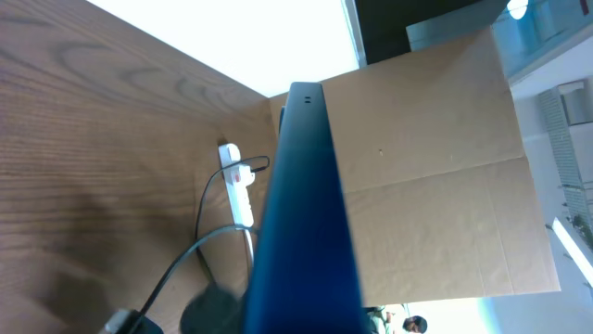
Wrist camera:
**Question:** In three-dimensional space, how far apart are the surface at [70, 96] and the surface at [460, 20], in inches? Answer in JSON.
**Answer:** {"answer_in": 40.8}

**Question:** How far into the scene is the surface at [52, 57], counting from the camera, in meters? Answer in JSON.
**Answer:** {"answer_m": 0.379}

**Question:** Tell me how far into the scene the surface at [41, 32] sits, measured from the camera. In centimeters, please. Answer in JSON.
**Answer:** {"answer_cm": 37.3}

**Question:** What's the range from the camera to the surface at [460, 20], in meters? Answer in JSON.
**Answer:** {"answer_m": 0.931}

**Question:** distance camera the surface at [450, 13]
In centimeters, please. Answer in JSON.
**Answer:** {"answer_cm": 92.5}

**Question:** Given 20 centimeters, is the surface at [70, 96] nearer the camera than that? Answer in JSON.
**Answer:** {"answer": false}

